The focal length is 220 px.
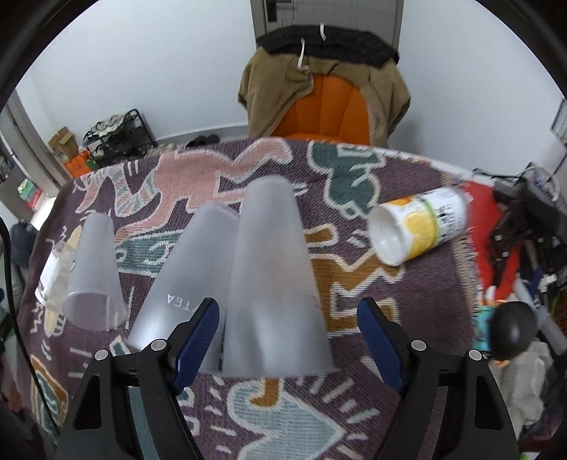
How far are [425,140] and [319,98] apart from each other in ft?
1.979

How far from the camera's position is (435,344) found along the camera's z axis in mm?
167

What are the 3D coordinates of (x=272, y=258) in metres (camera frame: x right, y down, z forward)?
(-0.011, 0.012, 0.166)

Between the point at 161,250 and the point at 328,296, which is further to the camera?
the point at 161,250

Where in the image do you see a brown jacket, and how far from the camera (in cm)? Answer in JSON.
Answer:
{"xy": [273, 84], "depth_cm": 61.8}

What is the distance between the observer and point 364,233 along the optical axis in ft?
0.780

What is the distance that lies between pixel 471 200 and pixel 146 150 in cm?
204.9

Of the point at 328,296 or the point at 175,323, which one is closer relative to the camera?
the point at 175,323

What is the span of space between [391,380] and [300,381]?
5.25 inches

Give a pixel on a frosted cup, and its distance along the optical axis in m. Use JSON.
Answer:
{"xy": [273, 283], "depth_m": 0.154}

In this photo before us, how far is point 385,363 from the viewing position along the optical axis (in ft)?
0.230

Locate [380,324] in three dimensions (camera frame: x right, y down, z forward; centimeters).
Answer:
(3.9, 3.4, 8.1)

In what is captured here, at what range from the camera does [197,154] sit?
267 millimetres

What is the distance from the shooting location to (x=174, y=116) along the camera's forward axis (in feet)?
4.448

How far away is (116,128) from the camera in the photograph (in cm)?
112.1

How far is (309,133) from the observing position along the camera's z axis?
2.696ft

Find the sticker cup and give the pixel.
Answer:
(94, 268)

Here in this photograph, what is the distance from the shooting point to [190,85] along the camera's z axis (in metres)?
1.139

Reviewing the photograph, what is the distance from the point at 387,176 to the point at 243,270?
0.714ft
